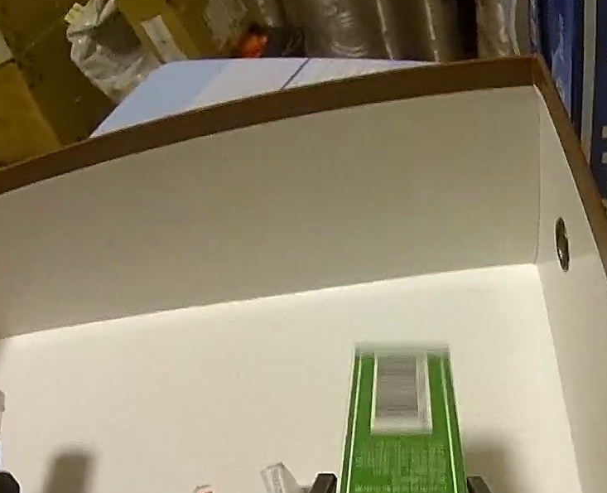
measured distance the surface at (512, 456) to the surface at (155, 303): 201 mm
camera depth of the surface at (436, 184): 259 mm
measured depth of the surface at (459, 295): 290 mm
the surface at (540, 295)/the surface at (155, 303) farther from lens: the surface at (155, 303)
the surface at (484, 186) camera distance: 256 mm
